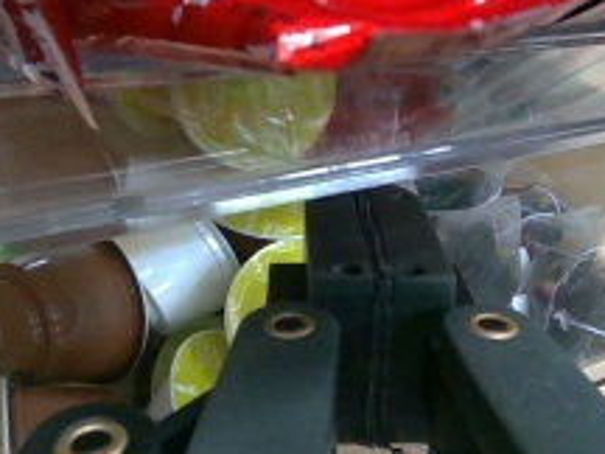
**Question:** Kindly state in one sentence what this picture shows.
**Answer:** The picture shows a dark gripper in front of a clear plastic organiser holding brown and white capsules, translucent packets and shiny red packaging.

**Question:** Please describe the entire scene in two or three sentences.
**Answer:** A dark gripper with closed jaws and brass-coloured rings at its joints reaches toward clear plastic compartments. Brown and white capsules, some with yellow-green lids, lie on the left, while translucent packets with dark contents are on the right. Shiny red packaging is visible along the top.

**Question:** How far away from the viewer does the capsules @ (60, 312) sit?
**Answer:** Around 17.0 cm

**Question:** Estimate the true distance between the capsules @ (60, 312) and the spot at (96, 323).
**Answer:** Around 1.0 cm

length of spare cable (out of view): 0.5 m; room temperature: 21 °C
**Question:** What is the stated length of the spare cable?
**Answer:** 0.5 m

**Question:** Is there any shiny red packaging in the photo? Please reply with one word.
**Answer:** Yes

